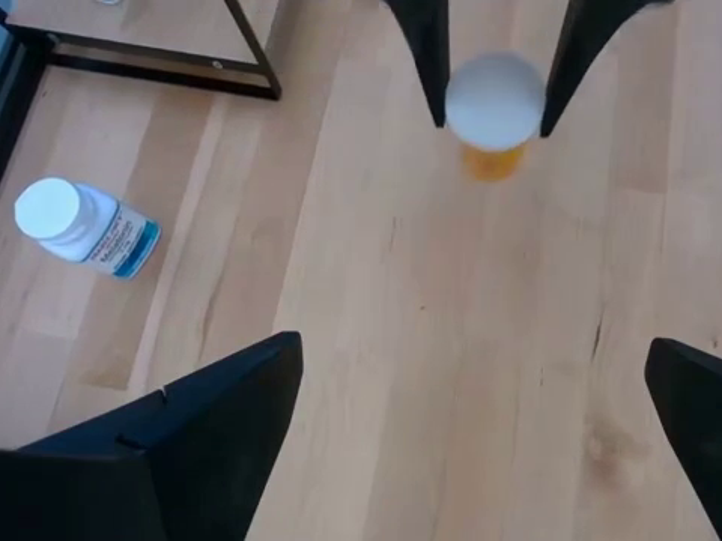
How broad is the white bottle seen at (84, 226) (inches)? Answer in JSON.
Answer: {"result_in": 1.9}
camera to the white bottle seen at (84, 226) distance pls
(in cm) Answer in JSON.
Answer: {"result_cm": 30.2}
